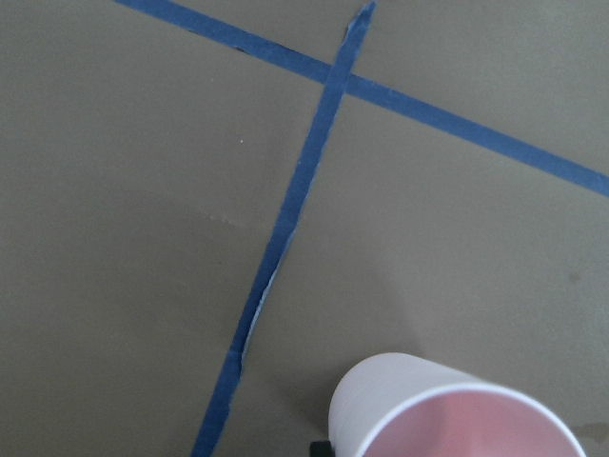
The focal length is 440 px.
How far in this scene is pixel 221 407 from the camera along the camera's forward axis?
0.648 feet

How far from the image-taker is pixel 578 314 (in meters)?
0.217

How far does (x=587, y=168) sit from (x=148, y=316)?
223 millimetres

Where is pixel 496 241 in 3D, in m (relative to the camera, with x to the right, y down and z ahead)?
(0.092, 0.005, 0.214)

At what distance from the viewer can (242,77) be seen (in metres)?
0.204

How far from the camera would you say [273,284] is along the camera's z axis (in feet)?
0.662

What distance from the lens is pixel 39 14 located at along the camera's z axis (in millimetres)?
195

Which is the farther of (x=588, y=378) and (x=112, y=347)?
(x=588, y=378)

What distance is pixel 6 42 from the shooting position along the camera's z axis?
193mm

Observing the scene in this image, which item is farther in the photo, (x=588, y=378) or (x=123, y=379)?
(x=588, y=378)

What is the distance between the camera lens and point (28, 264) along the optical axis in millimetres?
191

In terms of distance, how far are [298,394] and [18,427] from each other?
0.121 m

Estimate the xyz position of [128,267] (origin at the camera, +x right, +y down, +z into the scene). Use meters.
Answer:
(-0.078, 0.016, 0.195)

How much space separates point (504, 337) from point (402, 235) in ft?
0.231

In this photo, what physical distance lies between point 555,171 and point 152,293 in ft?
0.659

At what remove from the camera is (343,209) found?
0.678ft

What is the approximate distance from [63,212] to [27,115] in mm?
45

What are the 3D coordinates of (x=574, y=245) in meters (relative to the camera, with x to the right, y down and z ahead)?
(0.133, 0.007, 0.218)

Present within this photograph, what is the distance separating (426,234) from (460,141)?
48 millimetres

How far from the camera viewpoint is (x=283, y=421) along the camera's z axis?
0.200 m
